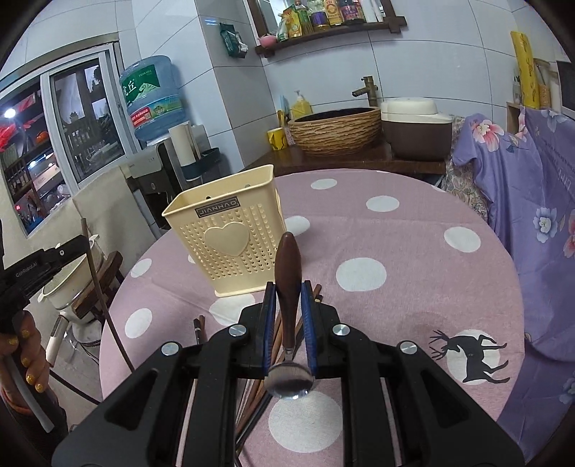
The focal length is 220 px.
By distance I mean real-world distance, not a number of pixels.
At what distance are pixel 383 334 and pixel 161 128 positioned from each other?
39.74 inches

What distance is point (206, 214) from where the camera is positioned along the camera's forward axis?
239 mm

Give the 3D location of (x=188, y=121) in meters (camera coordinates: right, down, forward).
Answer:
(-0.385, -0.427, 0.717)

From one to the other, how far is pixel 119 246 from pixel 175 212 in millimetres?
929

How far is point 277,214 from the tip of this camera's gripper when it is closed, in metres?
0.134

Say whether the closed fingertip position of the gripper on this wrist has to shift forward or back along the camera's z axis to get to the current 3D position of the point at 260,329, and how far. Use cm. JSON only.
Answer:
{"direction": "back", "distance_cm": 5.0}

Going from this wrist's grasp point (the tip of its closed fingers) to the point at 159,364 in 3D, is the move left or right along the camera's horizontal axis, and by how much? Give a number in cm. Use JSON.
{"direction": "left", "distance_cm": 4.3}

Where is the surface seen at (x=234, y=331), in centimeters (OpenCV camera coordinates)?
(-2.0, 3.8, 7.6)

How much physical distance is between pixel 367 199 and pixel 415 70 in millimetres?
824

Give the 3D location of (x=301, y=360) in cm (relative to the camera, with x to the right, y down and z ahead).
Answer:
(1.2, 11.4, 17.3)

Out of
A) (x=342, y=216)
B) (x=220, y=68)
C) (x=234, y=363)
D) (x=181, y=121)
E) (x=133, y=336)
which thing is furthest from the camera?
(x=181, y=121)

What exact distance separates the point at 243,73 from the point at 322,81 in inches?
15.27

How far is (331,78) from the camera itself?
885mm

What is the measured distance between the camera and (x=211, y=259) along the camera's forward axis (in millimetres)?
280

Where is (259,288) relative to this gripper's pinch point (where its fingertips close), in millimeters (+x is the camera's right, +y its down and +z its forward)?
(-42, 45, 181)

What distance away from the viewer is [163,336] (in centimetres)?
26.9

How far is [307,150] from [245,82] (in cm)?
49.9

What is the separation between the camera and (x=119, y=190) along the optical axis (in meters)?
0.833

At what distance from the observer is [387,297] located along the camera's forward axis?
244mm

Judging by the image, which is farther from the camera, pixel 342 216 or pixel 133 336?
pixel 342 216

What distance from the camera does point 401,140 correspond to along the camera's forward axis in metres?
0.545

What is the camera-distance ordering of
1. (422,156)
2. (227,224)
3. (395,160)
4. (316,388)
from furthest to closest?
(395,160)
(422,156)
(227,224)
(316,388)

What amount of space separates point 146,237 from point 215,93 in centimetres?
78.5

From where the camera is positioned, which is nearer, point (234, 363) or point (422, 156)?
point (234, 363)

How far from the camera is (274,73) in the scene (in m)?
0.969

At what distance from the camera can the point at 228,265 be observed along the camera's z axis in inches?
11.31
